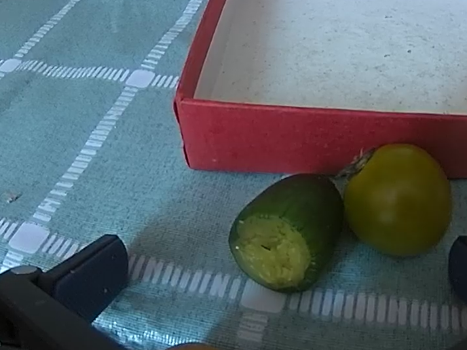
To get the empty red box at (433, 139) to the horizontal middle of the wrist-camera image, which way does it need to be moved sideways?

left

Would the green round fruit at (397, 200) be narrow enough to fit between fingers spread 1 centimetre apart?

no

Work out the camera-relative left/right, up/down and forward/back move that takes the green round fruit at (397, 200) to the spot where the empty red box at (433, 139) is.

1.8 centimetres right, 1.7 centimetres up, 2.3 centimetres forward

